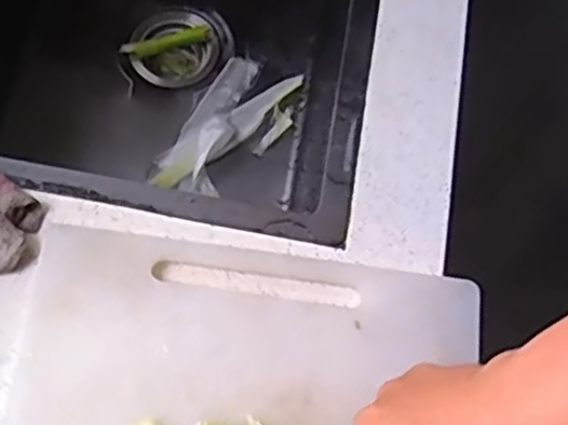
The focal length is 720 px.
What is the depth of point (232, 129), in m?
0.829
